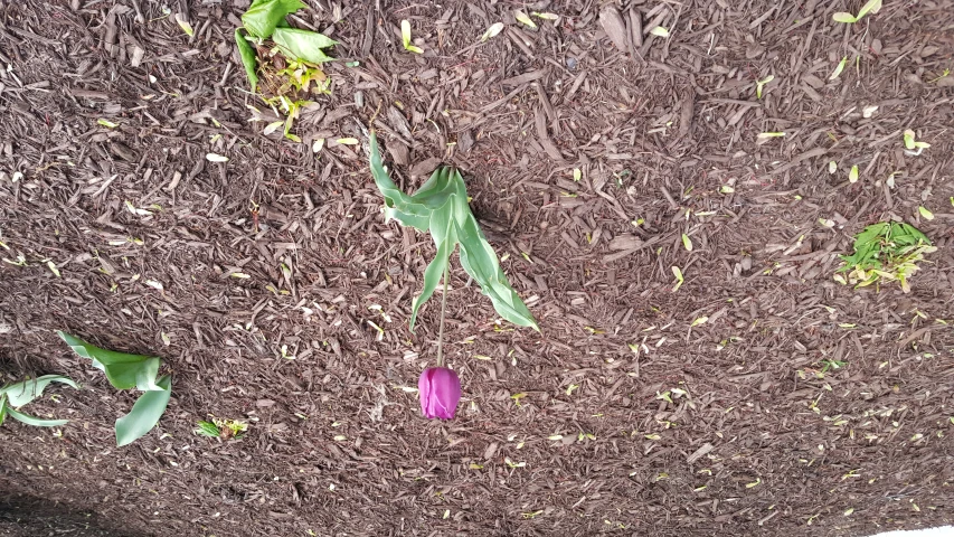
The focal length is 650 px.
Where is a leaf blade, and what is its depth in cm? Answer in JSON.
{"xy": [144, 413], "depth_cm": 75.4}
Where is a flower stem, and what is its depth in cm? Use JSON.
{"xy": [442, 318], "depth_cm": 59.3}
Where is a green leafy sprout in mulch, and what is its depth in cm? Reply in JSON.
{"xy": [885, 255], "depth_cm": 74.6}
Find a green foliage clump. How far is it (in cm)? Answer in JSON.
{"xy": [449, 234], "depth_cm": 62.1}
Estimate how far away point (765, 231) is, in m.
0.732
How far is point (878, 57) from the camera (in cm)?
65.4
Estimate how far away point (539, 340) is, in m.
0.782
